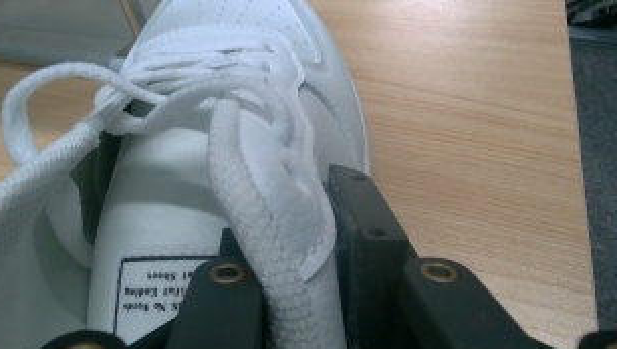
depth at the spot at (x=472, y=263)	17.9 cm
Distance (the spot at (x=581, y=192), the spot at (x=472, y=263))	5.9 cm
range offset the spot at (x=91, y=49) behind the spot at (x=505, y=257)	7.2 cm
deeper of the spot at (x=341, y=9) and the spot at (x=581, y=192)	the spot at (x=341, y=9)
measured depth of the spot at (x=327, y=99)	14.6 cm
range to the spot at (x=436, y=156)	20.8 cm
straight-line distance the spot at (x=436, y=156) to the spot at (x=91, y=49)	20.6 cm
